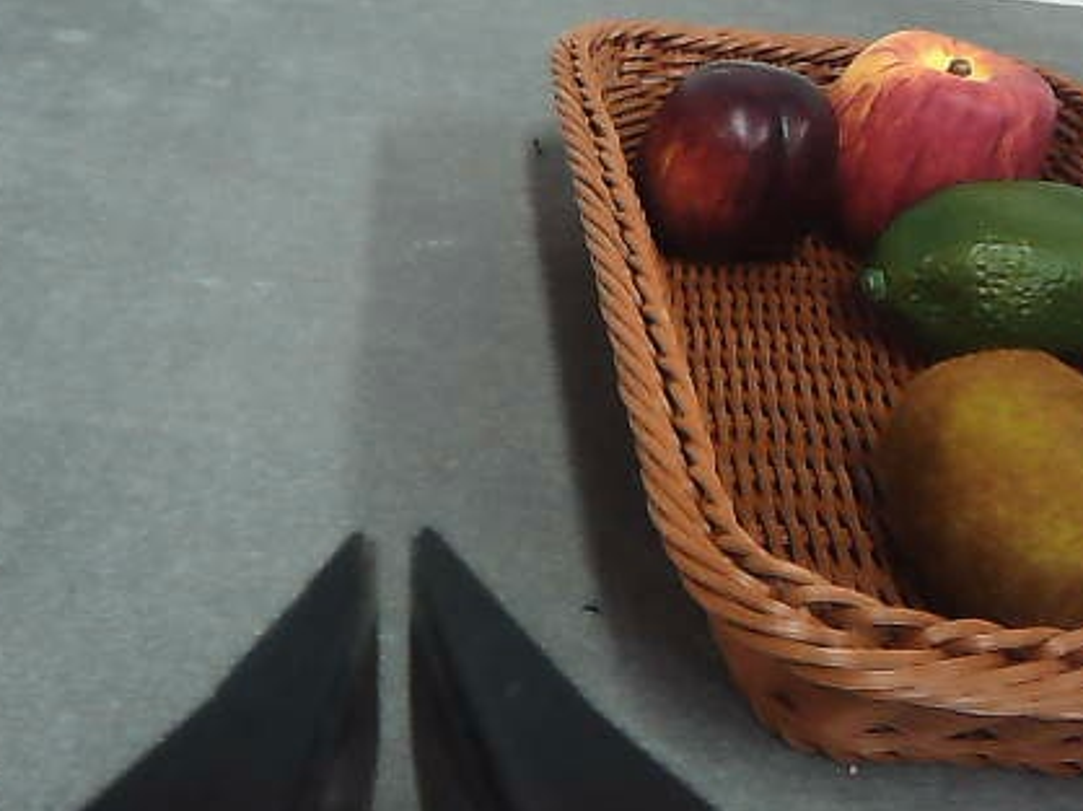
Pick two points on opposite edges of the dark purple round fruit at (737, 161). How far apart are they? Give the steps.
Physical span ≈ 6.3 cm
Edges: (737, 60), (737, 257)
Apparent span = 257 − 60 = 197 px
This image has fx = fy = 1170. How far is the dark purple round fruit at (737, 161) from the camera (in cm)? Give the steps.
Depth = focal length × physical span ÷ apparent span = 1170 × 6.3 ÷ 197 = 37.4 cm
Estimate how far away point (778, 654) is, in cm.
19.4
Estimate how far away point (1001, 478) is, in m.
0.247
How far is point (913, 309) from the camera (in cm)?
33.4
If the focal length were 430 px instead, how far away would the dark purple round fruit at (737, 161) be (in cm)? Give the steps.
Depth = focal length × physical span ÷ apparent span = 430 × 6.3 ÷ 197 = 13.8 cm
